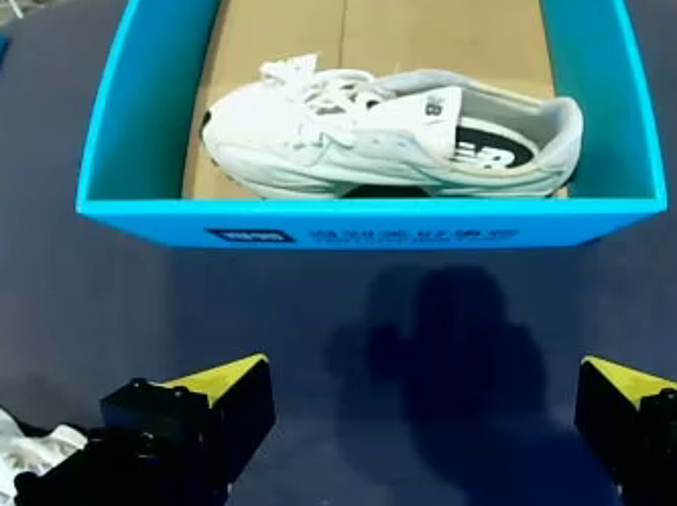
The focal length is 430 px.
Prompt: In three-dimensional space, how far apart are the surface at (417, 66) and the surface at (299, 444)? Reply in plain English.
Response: Best guess: 35.7 centimeters.

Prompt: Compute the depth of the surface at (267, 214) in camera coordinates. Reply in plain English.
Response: Close to 23.0 centimeters.

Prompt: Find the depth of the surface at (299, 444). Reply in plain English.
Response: Roughly 34.6 centimeters from the viewpoint.

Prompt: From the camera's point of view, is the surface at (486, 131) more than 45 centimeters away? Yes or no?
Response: No.

